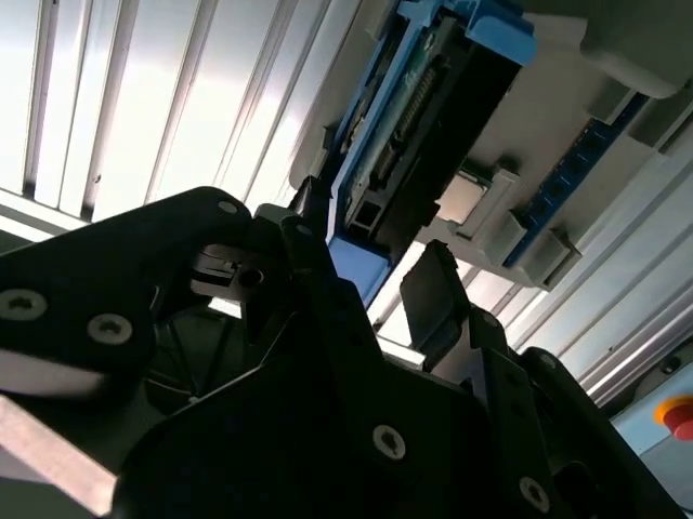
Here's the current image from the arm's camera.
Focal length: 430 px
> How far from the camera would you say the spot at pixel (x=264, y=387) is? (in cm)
around 7.2cm
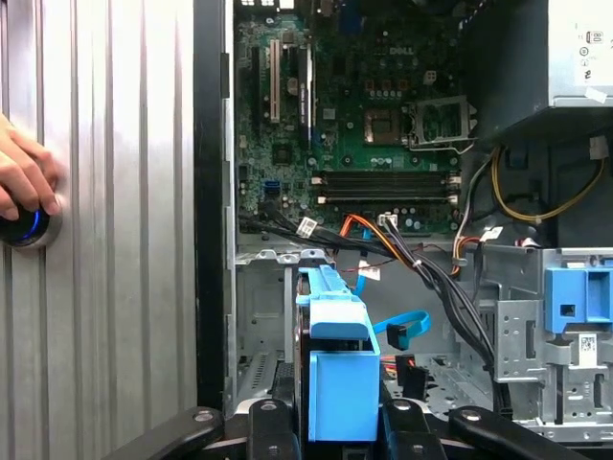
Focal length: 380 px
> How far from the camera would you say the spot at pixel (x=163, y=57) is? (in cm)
around 43.7cm
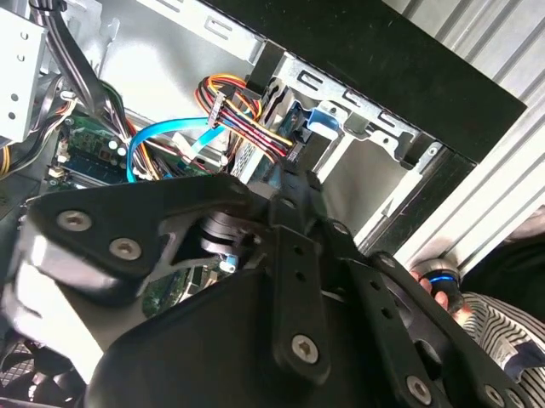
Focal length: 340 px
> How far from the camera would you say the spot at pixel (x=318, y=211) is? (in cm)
around 13.3cm
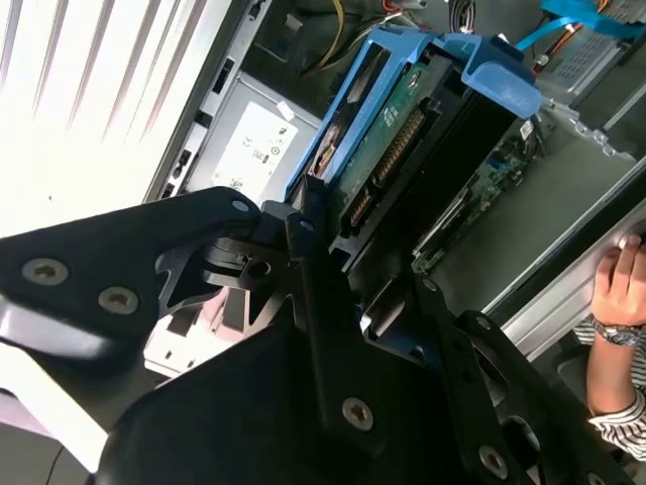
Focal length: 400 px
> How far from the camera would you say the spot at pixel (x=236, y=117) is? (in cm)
around 31.4cm
